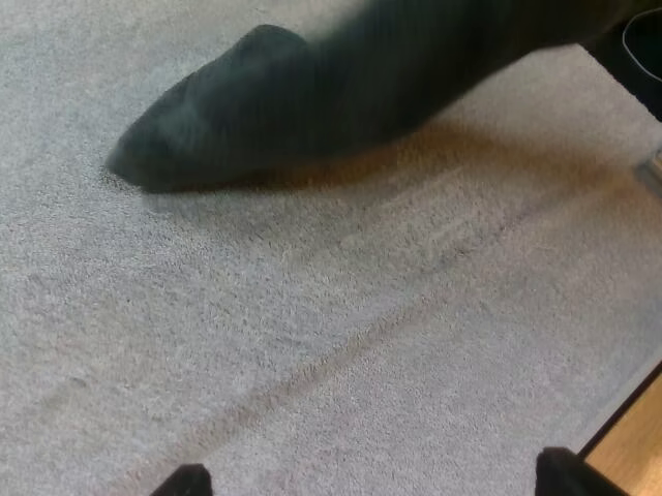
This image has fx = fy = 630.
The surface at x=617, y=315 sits 0.454 m from the camera.
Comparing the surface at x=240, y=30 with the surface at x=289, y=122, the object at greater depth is the surface at x=240, y=30.
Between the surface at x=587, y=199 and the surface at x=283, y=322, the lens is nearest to the surface at x=283, y=322.
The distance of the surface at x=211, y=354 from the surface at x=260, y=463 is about 0.065 m.
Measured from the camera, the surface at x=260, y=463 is 0.336 m away.
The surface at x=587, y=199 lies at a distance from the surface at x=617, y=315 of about 0.100 m.
